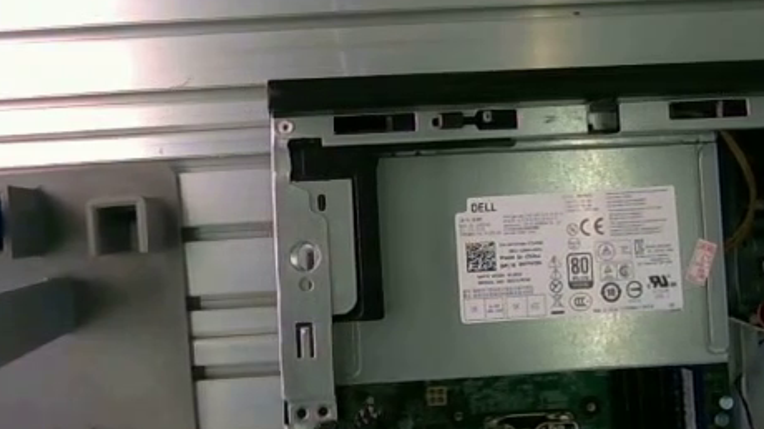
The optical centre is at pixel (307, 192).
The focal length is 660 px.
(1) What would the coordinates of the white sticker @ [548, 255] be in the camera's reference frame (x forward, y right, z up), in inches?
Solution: 8.8, 3.2, -0.8
